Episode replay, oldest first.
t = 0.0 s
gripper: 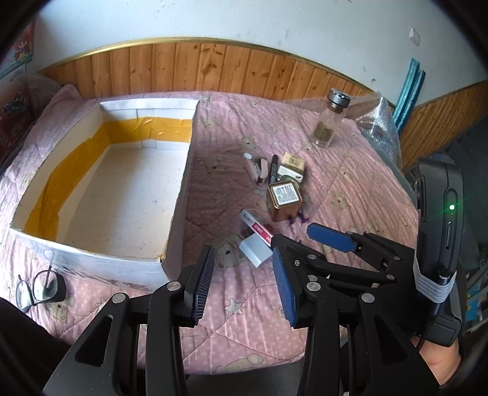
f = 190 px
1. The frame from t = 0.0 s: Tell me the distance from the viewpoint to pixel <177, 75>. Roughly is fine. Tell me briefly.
It's 57 centimetres away.
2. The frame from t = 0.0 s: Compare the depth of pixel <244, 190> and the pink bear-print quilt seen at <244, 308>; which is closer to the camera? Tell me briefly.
The pink bear-print quilt seen at <244, 308> is closest.
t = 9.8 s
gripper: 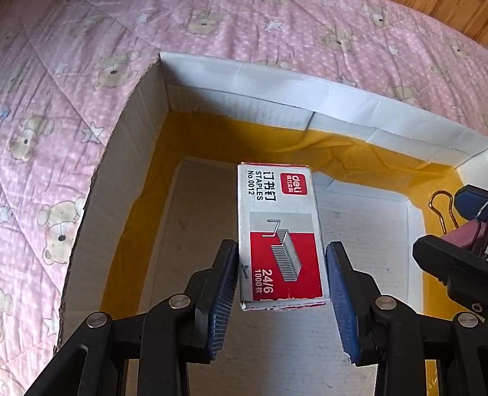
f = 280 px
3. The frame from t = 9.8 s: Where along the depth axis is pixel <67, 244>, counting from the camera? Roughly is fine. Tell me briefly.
Pixel <67, 244> sits about 21 centimetres away.
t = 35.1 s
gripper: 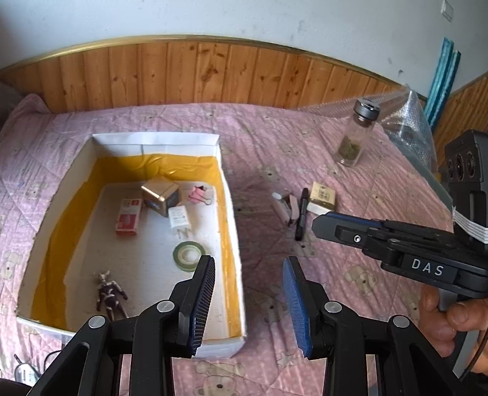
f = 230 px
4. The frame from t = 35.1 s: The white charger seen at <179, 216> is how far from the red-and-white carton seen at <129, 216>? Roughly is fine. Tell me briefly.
Best guess: 9 centimetres.
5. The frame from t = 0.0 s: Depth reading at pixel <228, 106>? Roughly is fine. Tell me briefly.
The camera is 58 centimetres from pixel <228, 106>.
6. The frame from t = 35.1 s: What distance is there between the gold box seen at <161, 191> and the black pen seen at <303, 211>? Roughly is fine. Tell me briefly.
Just about 26 centimetres.
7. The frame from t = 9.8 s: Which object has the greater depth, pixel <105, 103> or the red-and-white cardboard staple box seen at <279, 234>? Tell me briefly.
Pixel <105, 103> is further away.
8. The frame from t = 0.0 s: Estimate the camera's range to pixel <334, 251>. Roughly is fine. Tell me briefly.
Close to 30 centimetres.
